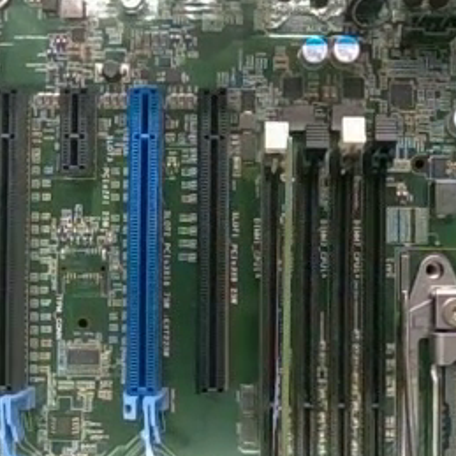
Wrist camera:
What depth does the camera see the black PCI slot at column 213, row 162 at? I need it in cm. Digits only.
20.7
